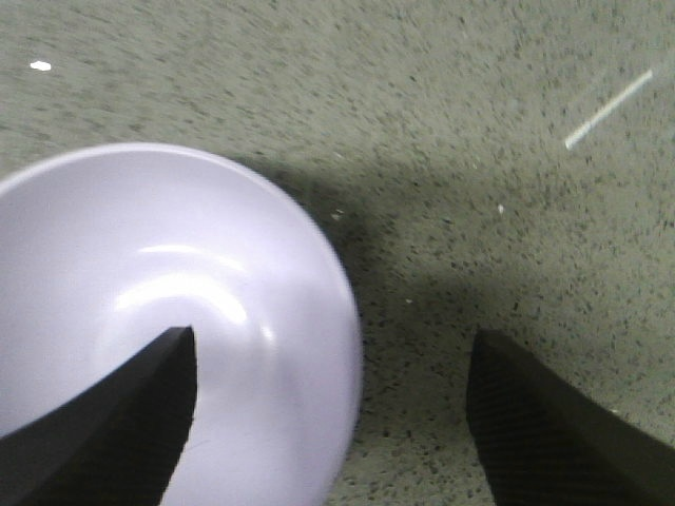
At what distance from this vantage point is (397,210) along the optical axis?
22.8cm

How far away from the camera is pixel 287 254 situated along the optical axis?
180mm

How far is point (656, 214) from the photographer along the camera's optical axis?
0.238 meters

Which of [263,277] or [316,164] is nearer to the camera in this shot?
[263,277]

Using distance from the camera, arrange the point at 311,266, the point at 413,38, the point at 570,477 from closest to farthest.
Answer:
the point at 570,477 < the point at 311,266 < the point at 413,38

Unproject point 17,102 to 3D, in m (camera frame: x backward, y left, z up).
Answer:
(-0.222, 0.134, 0.056)

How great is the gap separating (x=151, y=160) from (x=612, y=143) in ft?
0.662

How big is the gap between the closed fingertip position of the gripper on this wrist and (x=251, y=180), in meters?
0.072

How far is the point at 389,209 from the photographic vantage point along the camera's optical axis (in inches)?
8.95

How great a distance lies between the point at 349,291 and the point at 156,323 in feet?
0.274

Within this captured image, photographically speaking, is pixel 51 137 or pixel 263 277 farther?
pixel 51 137

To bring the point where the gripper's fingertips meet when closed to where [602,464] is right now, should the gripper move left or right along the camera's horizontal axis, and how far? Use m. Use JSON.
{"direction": "right", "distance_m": 0.035}

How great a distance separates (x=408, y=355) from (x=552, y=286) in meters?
0.070

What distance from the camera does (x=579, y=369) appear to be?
0.718ft

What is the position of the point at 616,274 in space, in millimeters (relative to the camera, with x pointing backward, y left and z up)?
(-230, -121, -17)

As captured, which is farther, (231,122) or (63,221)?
(231,122)

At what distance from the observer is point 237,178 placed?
0.554ft

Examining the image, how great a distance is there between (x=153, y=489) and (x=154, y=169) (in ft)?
0.345

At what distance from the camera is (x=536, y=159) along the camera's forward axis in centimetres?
23.9

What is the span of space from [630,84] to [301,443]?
0.221 metres

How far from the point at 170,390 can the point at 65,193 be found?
97 millimetres

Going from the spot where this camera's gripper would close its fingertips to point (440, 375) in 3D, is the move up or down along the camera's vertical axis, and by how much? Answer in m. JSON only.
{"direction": "down", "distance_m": 0.027}

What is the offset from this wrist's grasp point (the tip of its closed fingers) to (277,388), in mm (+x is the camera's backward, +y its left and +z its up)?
(-72, 22, -26)

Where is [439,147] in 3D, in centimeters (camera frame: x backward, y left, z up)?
(-23.6, -4.6, 4.0)

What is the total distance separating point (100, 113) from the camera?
0.734ft

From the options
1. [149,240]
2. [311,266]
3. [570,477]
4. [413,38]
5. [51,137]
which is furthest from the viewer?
[413,38]

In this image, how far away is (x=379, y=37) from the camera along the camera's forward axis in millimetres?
246
